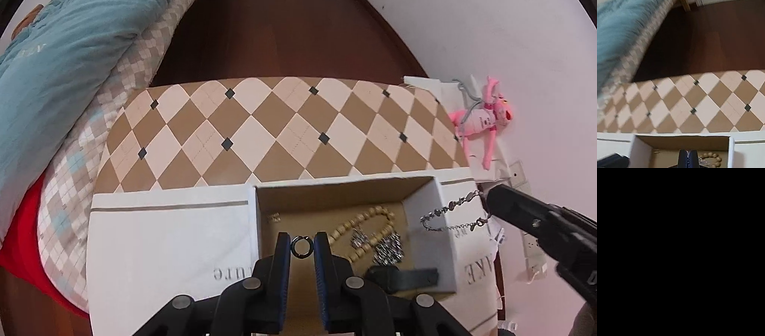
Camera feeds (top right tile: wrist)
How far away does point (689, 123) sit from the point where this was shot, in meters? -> Roughly 0.319 meters.
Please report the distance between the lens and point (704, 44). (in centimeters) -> About 128.5 centimeters.
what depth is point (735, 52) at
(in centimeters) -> The depth is 109.6 centimeters.
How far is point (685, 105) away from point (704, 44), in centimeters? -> Best guess: 103.1 centimeters.
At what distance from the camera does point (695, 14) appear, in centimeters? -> 179.4 centimeters or so.
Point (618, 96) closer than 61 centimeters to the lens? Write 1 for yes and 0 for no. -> 1
